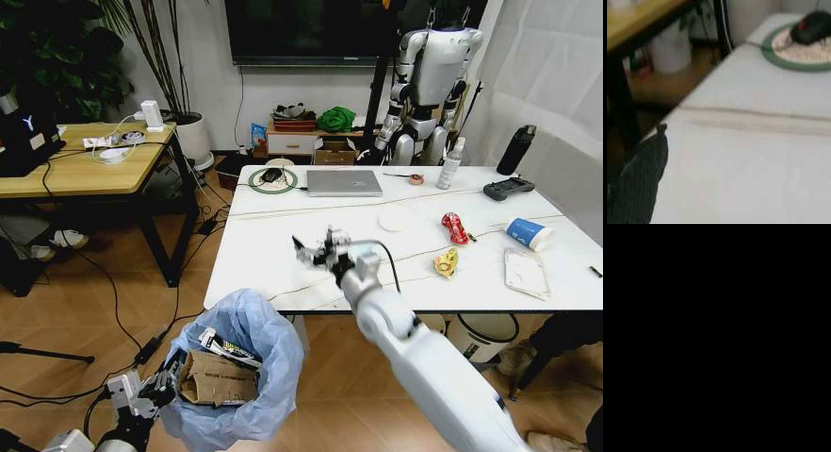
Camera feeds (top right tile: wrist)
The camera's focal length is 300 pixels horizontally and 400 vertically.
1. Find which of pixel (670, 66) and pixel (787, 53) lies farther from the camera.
Out of pixel (670, 66) and pixel (787, 53), the one further from the camera is pixel (670, 66).
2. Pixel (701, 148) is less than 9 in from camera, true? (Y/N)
N
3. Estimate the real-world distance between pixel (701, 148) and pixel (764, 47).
Straight-line distance, pixel (701, 148) to pixel (764, 47): 11 in.
